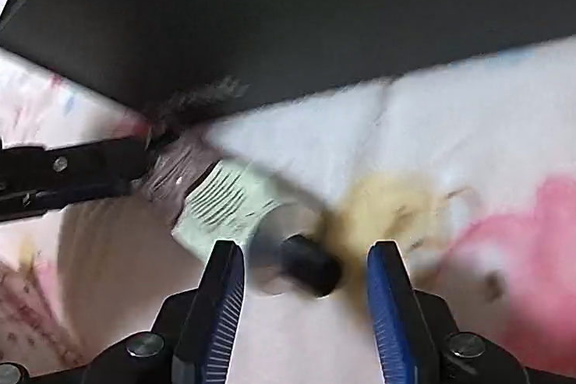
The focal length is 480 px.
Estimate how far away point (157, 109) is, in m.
0.221
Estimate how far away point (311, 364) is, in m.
0.144
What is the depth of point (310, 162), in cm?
17.6
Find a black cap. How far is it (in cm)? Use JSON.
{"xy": [312, 269], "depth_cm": 14.5}
